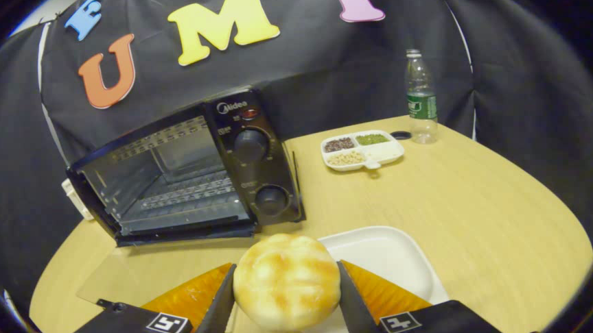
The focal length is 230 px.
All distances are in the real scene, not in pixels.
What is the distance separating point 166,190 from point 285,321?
0.367m

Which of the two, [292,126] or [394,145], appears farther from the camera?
[292,126]

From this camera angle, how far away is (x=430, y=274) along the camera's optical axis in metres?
0.157

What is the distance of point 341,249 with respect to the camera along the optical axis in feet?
0.767

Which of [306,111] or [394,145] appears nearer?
[394,145]

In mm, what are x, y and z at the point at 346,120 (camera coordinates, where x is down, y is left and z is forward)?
(-172, -165, 698)

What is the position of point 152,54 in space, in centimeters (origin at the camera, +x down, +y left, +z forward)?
(-46.5, 49.7, 54.7)

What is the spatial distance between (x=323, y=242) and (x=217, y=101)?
211 mm

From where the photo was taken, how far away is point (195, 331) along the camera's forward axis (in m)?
0.057

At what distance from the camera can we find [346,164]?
1.283 ft

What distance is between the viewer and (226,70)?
0.611 m

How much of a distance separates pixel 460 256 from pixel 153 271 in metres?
0.415

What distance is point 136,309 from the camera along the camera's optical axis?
0.055m

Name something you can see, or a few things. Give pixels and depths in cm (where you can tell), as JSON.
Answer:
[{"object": "white plate", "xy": [386, 258], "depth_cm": 20.2}, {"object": "water bottle", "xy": [420, 97]}, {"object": "black electric oven", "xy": [187, 173], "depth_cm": 42.6}, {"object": "round golden bun", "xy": [287, 281], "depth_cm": 10.3}]

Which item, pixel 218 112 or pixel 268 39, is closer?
pixel 218 112

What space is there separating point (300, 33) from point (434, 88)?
1.740 feet

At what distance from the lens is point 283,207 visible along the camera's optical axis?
0.849 ft

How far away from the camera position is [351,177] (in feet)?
1.228
